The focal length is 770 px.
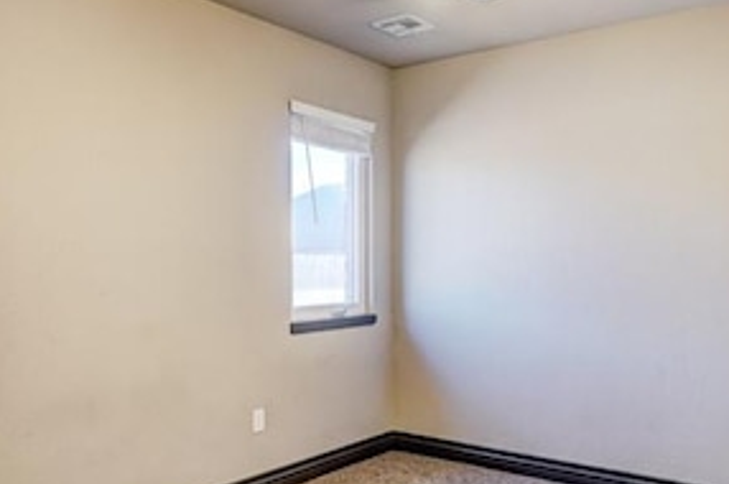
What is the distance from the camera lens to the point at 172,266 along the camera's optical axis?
11.3ft

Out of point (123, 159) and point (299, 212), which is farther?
point (299, 212)

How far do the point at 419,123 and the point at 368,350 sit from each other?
55.2 inches

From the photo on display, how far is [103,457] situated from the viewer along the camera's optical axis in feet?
10.2

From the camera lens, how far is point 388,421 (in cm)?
477

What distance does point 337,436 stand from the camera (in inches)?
172

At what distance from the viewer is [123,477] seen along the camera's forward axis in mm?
3197

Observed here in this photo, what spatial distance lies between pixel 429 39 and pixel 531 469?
2408mm

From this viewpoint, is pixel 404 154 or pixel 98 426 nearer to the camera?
pixel 98 426

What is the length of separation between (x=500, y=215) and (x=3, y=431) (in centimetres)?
275

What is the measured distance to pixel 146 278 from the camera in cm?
334

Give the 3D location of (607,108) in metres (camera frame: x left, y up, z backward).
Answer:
(-1.25, 0.68, -4.00)

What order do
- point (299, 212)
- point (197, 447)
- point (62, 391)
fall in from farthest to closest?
point (299, 212) > point (197, 447) > point (62, 391)

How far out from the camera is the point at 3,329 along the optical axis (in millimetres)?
2808

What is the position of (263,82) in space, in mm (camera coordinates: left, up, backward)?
(511, 800, -3969)

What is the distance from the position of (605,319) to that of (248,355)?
1.84m

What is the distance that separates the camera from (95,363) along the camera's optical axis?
10.2 ft

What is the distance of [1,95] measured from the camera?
2.83 metres

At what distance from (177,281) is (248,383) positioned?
0.68 metres

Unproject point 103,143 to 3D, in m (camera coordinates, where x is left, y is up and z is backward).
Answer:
(1.07, 0.39, -3.19)

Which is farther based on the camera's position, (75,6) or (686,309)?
(686,309)

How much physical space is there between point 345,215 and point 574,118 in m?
1.41

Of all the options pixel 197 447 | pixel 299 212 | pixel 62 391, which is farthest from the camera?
pixel 299 212
